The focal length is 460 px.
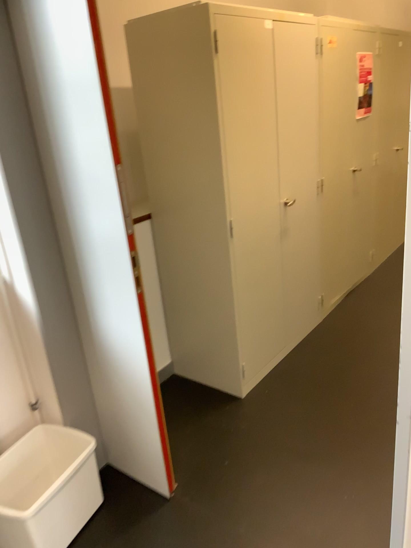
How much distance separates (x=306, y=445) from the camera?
2.11 m

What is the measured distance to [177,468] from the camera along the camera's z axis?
6.74ft

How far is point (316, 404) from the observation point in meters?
2.38

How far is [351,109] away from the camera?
10.4 feet

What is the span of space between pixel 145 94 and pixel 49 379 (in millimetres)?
1345

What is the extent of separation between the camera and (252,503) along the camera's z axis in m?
1.84

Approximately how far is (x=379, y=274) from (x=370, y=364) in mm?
1555

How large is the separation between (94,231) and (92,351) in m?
0.56

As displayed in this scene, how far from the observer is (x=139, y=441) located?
1.85m

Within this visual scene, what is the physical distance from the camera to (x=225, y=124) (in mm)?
2086

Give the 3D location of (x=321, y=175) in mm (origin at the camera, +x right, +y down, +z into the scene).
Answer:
(750, -595, 2953)

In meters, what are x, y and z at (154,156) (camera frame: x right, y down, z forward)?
(-0.25, -0.55, 2.26)

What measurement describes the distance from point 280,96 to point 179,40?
681 mm

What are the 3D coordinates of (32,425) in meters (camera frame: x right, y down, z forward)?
(-0.76, 0.69, 2.02)

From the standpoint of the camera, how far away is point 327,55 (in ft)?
9.07

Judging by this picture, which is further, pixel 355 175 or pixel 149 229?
pixel 355 175

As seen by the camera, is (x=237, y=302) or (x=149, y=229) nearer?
(x=237, y=302)

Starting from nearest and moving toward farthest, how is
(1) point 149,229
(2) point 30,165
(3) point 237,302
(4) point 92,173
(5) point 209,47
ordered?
(4) point 92,173
(2) point 30,165
(5) point 209,47
(3) point 237,302
(1) point 149,229

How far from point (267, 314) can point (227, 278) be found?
0.46 m

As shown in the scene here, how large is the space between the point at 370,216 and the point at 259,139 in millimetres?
1974

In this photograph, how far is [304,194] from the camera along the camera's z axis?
2.78m

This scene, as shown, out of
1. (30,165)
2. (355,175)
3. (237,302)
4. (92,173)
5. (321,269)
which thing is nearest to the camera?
(92,173)

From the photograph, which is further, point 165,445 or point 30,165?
point 165,445
